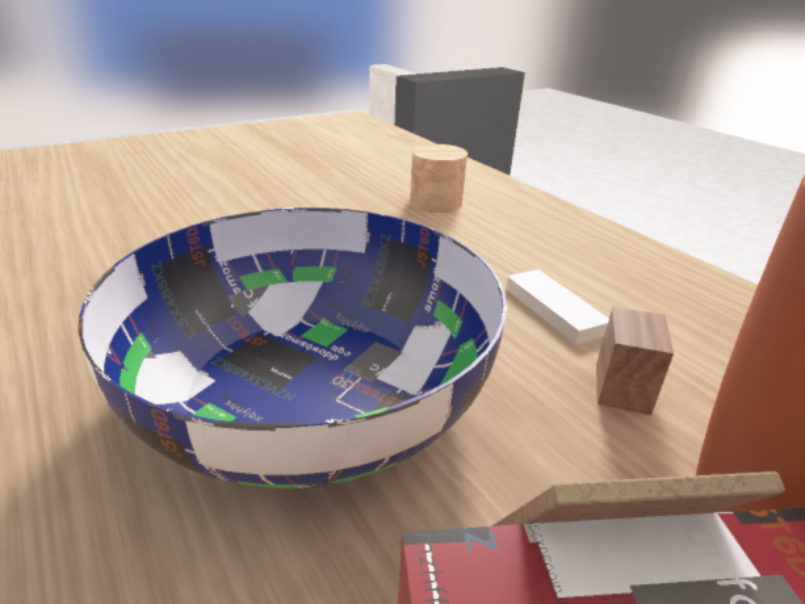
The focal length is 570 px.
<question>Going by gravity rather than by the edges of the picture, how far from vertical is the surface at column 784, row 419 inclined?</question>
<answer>2 deg</answer>
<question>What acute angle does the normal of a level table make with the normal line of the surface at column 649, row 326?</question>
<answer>0 deg</answer>
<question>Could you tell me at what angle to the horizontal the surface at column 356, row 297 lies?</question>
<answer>45 deg</answer>
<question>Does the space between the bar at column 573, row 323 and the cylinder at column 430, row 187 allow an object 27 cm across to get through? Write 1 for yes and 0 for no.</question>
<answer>0</answer>
